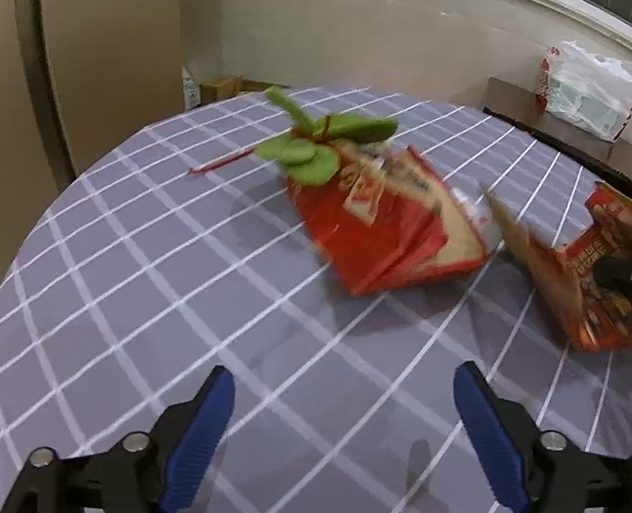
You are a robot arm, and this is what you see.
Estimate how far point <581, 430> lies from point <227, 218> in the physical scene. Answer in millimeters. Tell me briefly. Looks like 230 mm.
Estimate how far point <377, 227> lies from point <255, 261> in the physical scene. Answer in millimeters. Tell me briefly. Looks like 67 mm.
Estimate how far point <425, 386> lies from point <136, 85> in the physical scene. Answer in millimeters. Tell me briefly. Looks like 988 mm.
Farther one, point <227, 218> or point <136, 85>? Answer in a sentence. I think point <136, 85>.
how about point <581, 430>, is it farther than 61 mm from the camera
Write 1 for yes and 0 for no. 1
